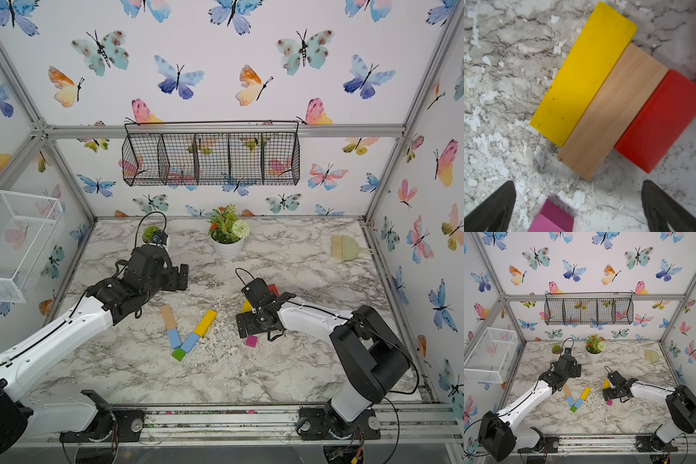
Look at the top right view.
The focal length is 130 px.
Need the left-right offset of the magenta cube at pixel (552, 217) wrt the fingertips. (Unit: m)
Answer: left by 0.019 m
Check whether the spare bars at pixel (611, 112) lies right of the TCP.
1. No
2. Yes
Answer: 2
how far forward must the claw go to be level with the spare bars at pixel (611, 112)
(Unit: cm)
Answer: 1.8 cm
